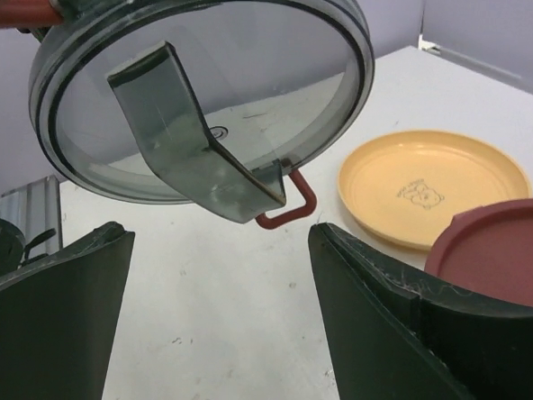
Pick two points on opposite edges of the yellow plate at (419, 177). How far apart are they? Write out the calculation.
Physical span: about 19.0 cm
Edges: (356, 218), (492, 146)
Span in pixels = sqrt((492 - 356)^2 + (218 - 146)^2) = 154 px
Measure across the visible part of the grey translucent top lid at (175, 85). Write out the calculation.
Physical span: about 13.0 cm
Edges: (31, 85), (370, 85)
Span in pixels = 370 - 31 = 339 px
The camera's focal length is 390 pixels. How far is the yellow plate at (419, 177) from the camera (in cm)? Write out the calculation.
Depth = focal length * physical span / span in pixels = 390 * 19.0 / 154 = 48.1 cm
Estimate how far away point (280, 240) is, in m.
0.462
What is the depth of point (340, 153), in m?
0.559
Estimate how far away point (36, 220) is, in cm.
58.8
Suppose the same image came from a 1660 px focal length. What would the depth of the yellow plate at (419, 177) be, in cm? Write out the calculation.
Depth = focal length * physical span / span in pixels = 1660 * 19.0 / 154 = 204.8 cm
